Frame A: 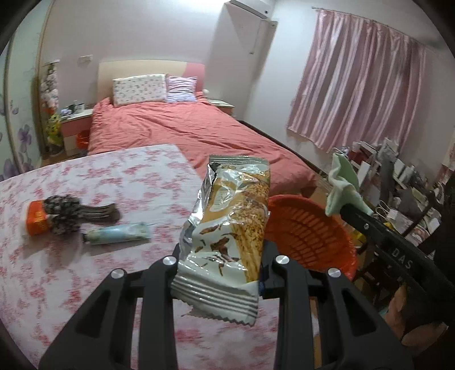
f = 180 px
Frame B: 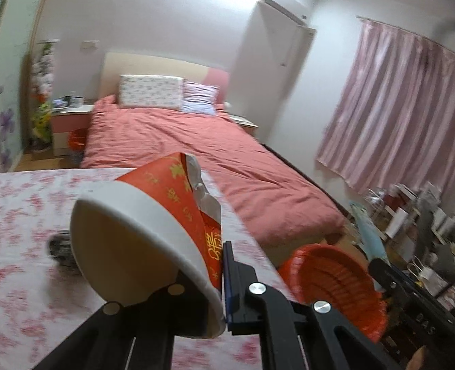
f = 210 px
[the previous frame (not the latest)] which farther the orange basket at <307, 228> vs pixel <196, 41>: pixel <196, 41>
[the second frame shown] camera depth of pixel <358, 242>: 1.81 meters
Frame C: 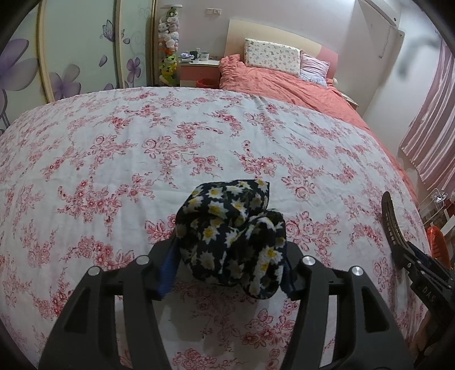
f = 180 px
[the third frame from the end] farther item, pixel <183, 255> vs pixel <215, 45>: pixel <215, 45>
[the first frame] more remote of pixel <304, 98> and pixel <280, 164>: pixel <304, 98>
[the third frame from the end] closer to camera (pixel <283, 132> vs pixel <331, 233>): pixel <331, 233>
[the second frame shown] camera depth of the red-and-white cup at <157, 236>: 0.06 meters
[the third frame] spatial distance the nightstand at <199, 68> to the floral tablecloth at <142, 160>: 1.79 meters
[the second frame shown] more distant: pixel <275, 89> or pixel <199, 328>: pixel <275, 89>
